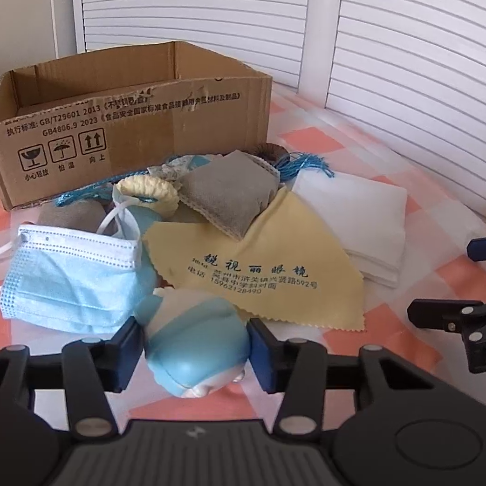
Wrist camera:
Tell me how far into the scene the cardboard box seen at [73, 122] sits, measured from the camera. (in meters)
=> 0.232 meters
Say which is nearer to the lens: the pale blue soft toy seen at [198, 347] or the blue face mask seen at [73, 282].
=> the pale blue soft toy
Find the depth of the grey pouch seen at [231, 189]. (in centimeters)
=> 24.2 centimeters
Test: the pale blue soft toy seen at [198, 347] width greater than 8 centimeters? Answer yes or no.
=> no
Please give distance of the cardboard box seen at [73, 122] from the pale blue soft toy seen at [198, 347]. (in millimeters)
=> 191 millimeters
